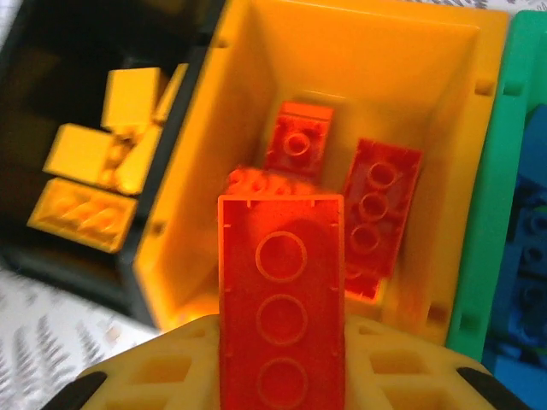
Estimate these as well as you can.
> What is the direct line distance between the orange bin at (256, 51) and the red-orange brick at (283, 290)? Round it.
Straight line: 14 centimetres.
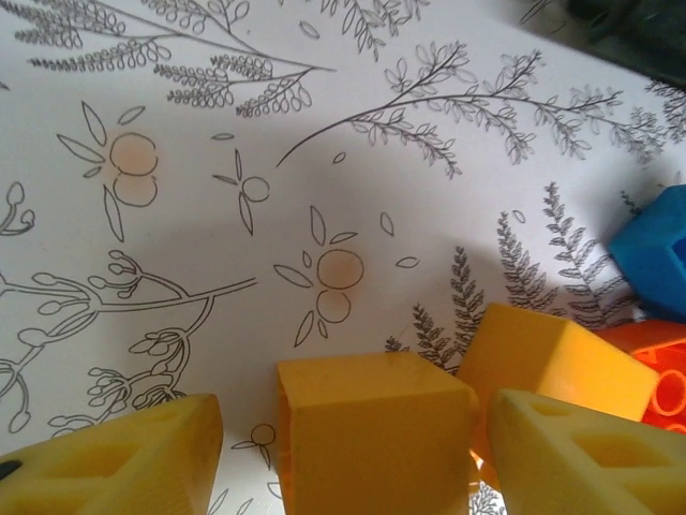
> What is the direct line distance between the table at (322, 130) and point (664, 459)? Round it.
Straight line: 10 centimetres.
